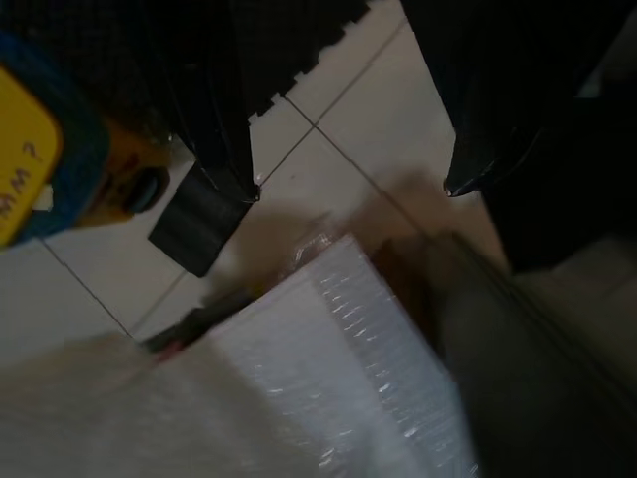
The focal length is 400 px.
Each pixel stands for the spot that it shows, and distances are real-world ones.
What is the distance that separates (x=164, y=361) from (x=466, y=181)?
0.336 metres

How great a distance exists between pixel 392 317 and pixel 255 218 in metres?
0.464

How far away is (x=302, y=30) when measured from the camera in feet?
2.034

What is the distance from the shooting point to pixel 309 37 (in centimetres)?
63.5

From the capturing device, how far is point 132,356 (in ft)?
1.197

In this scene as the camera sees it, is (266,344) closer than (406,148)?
Yes

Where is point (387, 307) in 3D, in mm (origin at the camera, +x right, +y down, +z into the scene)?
(60, 52, 335)

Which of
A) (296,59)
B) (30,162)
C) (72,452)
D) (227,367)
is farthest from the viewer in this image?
(296,59)

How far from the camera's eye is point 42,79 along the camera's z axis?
19.29 inches

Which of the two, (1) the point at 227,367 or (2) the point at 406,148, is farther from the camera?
(2) the point at 406,148

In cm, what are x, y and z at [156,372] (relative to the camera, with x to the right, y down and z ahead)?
(-14.4, 11.4, 35.3)

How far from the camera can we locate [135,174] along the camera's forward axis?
68.1cm

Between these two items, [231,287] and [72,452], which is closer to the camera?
[72,452]

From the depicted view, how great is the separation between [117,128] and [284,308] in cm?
41.7

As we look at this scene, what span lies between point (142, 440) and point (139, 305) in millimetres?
565

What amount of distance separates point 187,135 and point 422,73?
66.0 cm

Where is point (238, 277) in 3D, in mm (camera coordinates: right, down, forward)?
(-154, 61, 769)

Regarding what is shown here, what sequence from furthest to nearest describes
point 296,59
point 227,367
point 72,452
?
point 296,59, point 227,367, point 72,452

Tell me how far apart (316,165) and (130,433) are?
1.694ft

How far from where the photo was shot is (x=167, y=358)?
1.213ft

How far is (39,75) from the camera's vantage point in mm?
489

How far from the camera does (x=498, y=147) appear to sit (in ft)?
0.285

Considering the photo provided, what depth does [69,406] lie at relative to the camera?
12.36 inches
